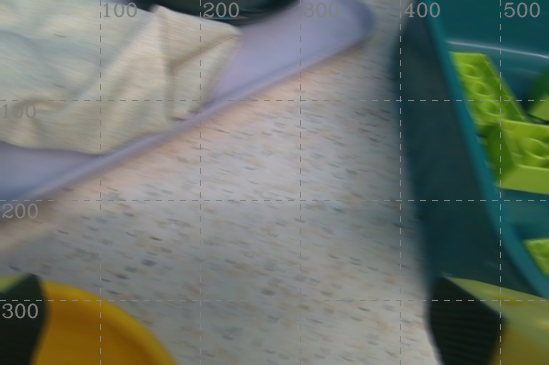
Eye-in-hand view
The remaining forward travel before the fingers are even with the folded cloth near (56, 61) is 0.140 m.
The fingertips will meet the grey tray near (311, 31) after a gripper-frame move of 0.052 m right, 0.022 m up and 0.224 m forward.
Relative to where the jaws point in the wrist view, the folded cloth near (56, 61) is 0.020 m up.
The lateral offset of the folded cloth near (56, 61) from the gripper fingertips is 0.096 m left.
